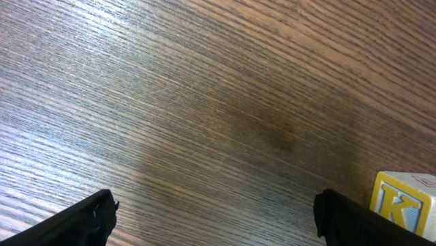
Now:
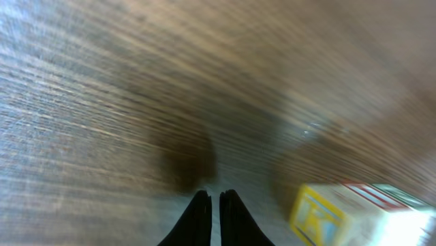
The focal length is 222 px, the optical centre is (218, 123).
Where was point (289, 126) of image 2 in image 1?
[407, 129]
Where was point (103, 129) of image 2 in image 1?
[255, 115]
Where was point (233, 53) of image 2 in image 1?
[354, 61]
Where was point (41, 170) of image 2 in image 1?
[213, 140]
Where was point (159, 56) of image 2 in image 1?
[298, 64]
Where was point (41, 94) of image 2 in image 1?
[222, 88]
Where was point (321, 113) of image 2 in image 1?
out of view
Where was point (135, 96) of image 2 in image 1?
[278, 92]
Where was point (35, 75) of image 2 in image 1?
[222, 76]
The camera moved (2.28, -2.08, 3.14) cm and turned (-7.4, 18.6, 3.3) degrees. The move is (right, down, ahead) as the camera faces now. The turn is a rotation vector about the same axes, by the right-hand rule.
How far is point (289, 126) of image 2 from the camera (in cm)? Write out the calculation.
Match in image 1: (407, 129)
Lens distortion: small
Without the rotation = (407, 129) rotated by (7.4, -18.6, -3.3) degrees = (307, 94)
Parallax in y = 94 - 126 = -32 px
Pixels from centre = 94 - 123 = -29 px
Depth = (focal length × move down - pixels from centre × move ahead) / parallax = (222 × (-2.08) - (-29) × 3.14) / (-32) = (-461.76 - (-91.06)) / (-32) = -370.7 / (-32) = 11.6 cm
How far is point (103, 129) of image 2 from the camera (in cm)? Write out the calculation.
Match in image 1: (255, 115)
Lens distortion: small
Without the rotation = (255, 115) rotated by (7.4, -18.6, -3.3) degrees = (181, 86)
Parallax in x = 181 - 103 = 78 px
Pixels from centre = 181 - 218 = -37 px
Depth = (focal length × move right - pixels from centre × move ahead) / parallax = (222 × 2.28 - (-37) × 3.14) / 78 = (506.16 - (-116.18)) / 78 = 622.34 / 78 = 8.0 cm
